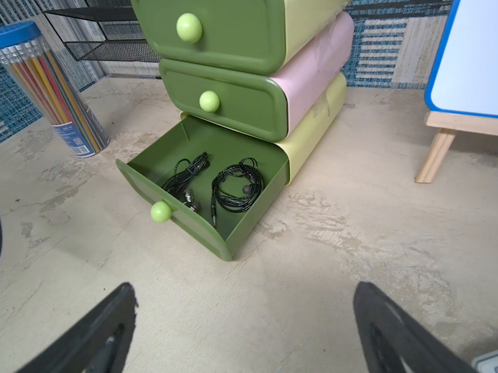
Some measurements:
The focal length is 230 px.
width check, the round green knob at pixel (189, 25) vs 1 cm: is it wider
Yes.

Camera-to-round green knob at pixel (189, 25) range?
22.1 cm.

